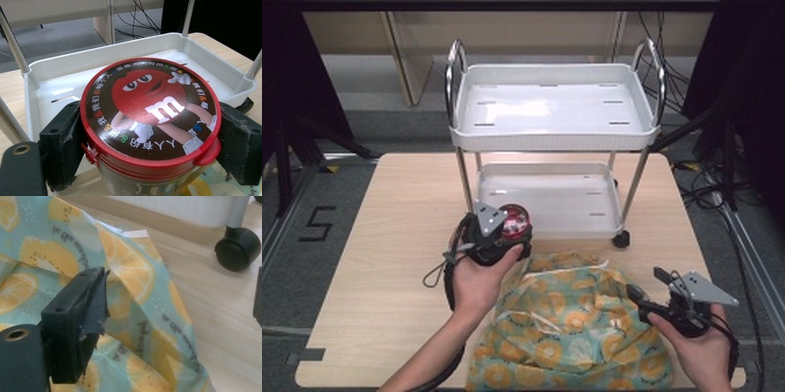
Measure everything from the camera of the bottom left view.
Looking at the picture, what's the actual width of the black caster at (238, 250)?
1.4 in.

Measure the black caster at (238, 250) to the teal cloth bag at (7, 271), straight line.
8.1 in.

